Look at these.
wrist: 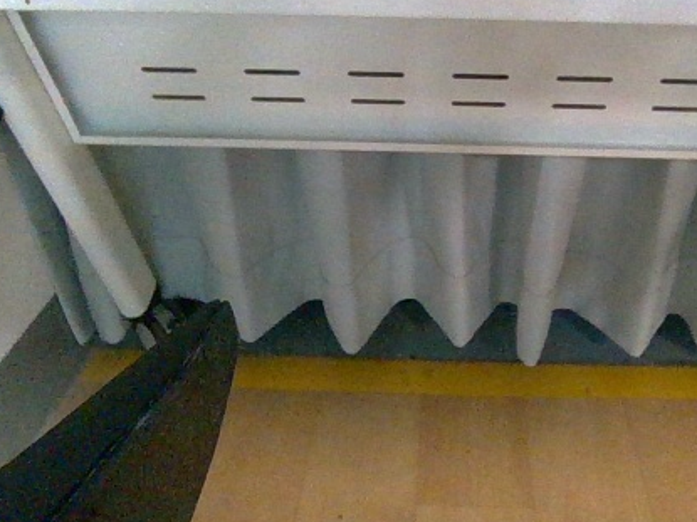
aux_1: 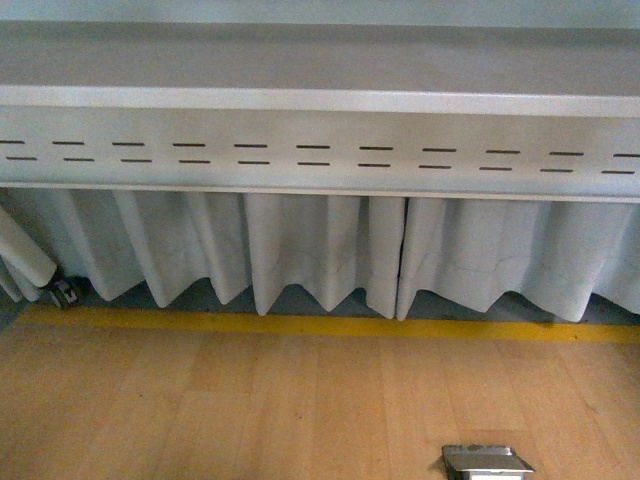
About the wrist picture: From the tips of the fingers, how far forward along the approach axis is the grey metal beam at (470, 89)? About 41.9 centimeters
